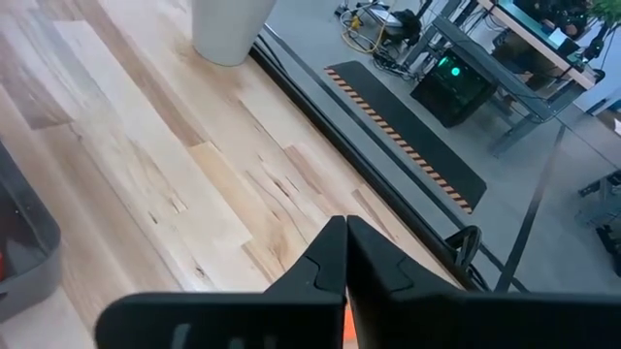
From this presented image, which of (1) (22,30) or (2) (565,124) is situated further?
(2) (565,124)

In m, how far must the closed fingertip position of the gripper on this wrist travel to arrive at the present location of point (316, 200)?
0.349

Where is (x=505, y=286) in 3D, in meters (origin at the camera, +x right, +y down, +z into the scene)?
(1.121, 0.661, 1.836)

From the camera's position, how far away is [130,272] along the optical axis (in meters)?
0.299

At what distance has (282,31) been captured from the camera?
2507 millimetres

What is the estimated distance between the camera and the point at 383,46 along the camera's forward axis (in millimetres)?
3103

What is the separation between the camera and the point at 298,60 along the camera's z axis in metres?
2.344

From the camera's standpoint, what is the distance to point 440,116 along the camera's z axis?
107.57 inches

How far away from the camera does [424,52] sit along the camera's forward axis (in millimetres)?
3064

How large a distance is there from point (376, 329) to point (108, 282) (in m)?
0.307

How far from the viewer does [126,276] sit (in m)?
0.296

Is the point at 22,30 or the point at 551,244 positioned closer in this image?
the point at 22,30

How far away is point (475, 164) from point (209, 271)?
266.8 centimetres

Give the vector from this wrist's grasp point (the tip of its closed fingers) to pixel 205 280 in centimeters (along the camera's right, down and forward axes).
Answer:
(-12.4, 9.2, 21.6)

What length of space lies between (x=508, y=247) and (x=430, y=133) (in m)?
1.008

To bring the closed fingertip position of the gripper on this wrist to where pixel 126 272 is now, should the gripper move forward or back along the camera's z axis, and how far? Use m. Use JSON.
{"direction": "forward", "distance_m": 0.189}

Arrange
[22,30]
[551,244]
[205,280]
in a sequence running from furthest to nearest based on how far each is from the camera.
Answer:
[551,244] → [22,30] → [205,280]

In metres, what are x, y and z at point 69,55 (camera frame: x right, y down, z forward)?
(-0.330, -0.160, 0.418)

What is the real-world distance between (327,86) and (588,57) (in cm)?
204.4

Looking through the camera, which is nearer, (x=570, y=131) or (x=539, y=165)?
(x=539, y=165)

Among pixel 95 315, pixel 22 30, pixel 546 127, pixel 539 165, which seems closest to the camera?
pixel 95 315

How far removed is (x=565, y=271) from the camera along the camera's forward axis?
220.8cm

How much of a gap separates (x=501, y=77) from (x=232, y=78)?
8.266ft

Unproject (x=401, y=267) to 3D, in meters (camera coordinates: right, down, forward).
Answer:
(0.019, 0.020, 0.068)

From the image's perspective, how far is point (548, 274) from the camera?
2104 millimetres

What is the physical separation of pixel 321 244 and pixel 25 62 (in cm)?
49.3

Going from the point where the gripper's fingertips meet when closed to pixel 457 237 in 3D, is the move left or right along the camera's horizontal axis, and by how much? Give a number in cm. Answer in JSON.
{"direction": "right", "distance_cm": 24.1}
